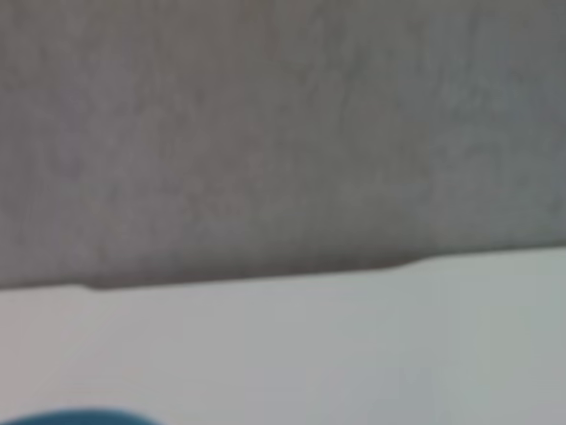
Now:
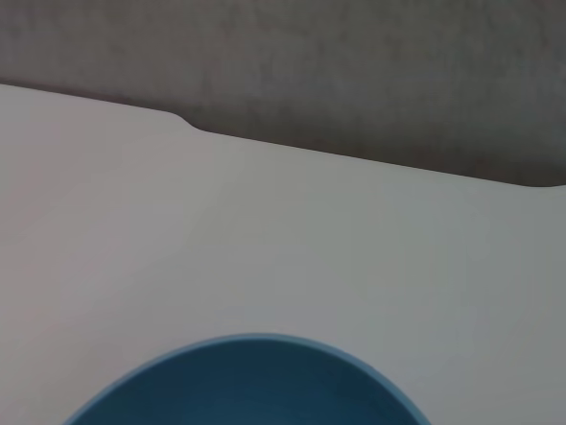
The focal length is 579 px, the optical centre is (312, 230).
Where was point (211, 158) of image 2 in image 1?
[106, 309]
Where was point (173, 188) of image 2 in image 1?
[67, 337]
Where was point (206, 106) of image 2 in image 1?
[104, 274]
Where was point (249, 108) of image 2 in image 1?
[142, 266]
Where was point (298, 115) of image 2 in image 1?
[186, 261]
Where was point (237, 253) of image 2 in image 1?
[124, 369]
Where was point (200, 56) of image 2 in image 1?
[93, 230]
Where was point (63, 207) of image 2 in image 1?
out of view
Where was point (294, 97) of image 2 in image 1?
[179, 246]
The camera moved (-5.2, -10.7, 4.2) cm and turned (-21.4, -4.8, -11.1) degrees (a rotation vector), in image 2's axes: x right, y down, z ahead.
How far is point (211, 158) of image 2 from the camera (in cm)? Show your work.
Same point in image 1: (106, 309)
Lens distortion: small
Without the rotation = (106, 309) rotated by (21.4, 4.8, 11.1) degrees = (164, 54)
Parallax in y = 54 - 158 = -104 px
Pixels from centre = 54 - 230 = -176 px
Depth = (focal length * move down - pixels from centre * move ahead) / parallax = (579 * (-10.7) - (-176) * 4.2) / (-104) = (-6195.3 - (-739.2)) / (-104) = -5456.1 / (-104) = 52.5 cm
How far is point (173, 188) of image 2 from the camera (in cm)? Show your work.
Same point in image 1: (67, 337)
Lens distortion: small
Without the rotation = (67, 337) rotated by (21.4, 4.8, 11.1) degrees = (125, 75)
Parallax in y = 75 - 188 = -113 px
Pixels from centre = 75 - 230 = -155 px
Depth = (focal length * move down - pixels from centre * move ahead) / parallax = (579 * (-10.7) - (-155) * 4.2) / (-113) = (-6195.3 - (-651)) / (-113) = -5544.3 / (-113) = 49.1 cm
